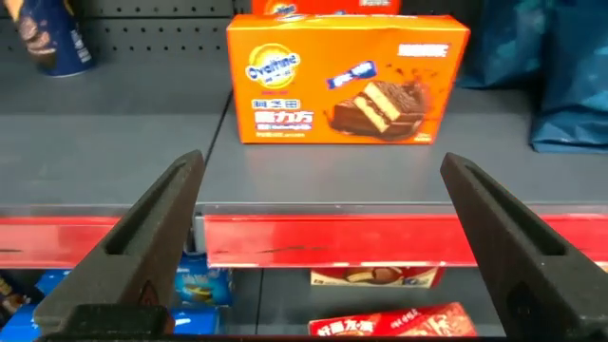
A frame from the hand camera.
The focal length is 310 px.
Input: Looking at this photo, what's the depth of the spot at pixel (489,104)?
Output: 0.355 m
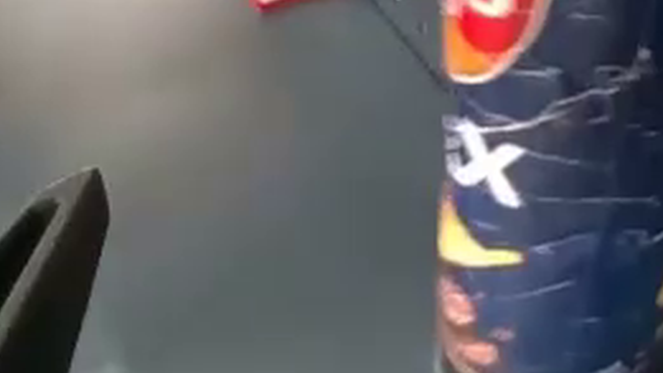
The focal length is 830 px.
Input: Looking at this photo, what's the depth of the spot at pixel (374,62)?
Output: 0.369 m
